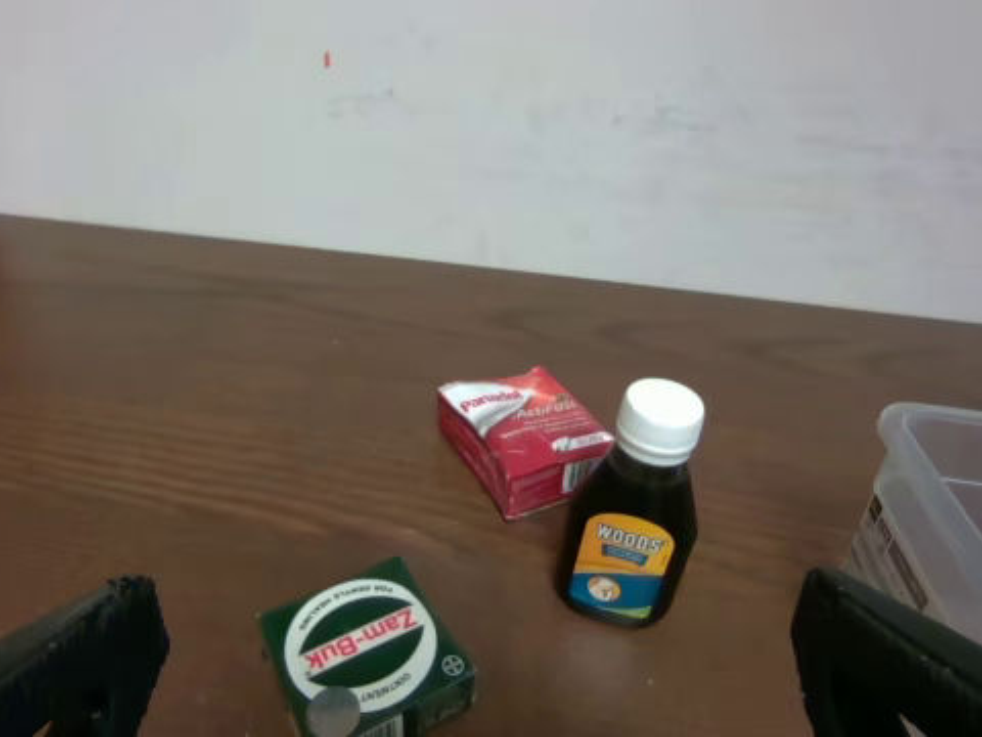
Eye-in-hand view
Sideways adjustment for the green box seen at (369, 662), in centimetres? left 3.4 centimetres
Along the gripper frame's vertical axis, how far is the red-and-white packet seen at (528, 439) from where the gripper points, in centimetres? down 11.1 centimetres
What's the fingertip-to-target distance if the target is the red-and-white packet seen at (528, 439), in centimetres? 25.0 centimetres
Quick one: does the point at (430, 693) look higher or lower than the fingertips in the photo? lower
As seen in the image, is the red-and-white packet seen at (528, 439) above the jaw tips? yes
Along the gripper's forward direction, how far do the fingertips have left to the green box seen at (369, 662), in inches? 3.8 inches
